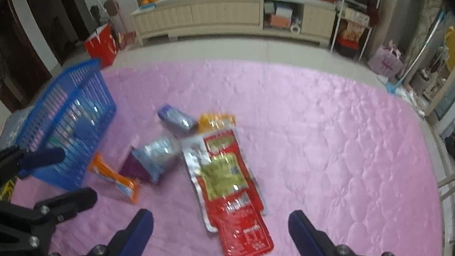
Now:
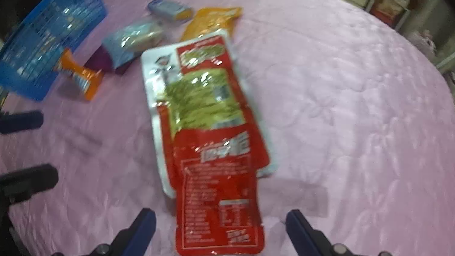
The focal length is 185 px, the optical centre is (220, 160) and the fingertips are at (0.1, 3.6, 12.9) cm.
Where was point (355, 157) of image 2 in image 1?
[320, 219]
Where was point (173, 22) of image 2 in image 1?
[186, 135]
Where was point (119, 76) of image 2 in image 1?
[156, 185]
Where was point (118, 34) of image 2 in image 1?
[145, 149]
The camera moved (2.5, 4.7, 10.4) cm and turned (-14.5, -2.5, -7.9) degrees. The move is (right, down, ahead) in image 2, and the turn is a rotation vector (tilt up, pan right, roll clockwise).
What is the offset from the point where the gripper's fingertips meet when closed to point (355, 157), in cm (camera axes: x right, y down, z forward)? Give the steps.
In image 1: (320, 219)
Lens distortion: too large to triangulate
Depth by eye ≈ 13.3 cm
Right of the camera ≈ 12.0 cm
Down from the camera ≈ -0.3 cm
From the fingertips = (right, down, depth) − fingertips = (12.0, -0.3, 13.3) − (0.1, 3.6, 12.9) = (11.9, -3.9, 0.4) cm
Between the fingers? no
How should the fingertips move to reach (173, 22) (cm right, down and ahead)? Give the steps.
In image 1: (186, 135)
Lens distortion: too large to triangulate
Depth by eye ≈ 17.2 cm
Right of the camera ≈ -5.7 cm
Down from the camera ≈ -16.6 cm
From the fingertips = (right, down, depth) − fingertips = (-5.7, -16.6, 17.2) − (0.1, 3.6, 12.9) = (-5.8, -20.2, 4.3) cm
Between the fingers? no
